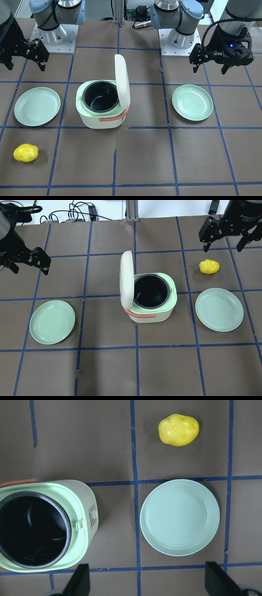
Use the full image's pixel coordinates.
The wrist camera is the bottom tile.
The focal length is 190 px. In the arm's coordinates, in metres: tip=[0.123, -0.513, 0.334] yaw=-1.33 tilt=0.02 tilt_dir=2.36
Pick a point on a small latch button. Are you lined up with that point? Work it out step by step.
Small latch button: pixel (93, 516)
Going straight down, the gripper lands at: (139, 506)
Error right in the picture ≈ -0.099 m
Error up in the picture ≈ -0.004 m
Picture right, in the arm's axes = (cos(yaw), sin(yaw)) = (cos(-1.33), sin(-1.33)) = (0.238, -0.971)
Picture up, in the arm's axes = (-sin(yaw), cos(yaw)) = (0.971, 0.238)
Move = error right × picture right + error up × picture up = -0.099 × (0.238, -0.971) + (-0.004) × (0.971, 0.238) = (-0.027, 0.095) m
Target = tip + move = (0.123, -0.513) + (-0.027, 0.095) = (0.096, -0.418) m
Length of the move = √((-0.027)² + 0.095²) = 0.099 m
Lined up (within 0.02 m)? 0.099 ≥ 0.02, so no
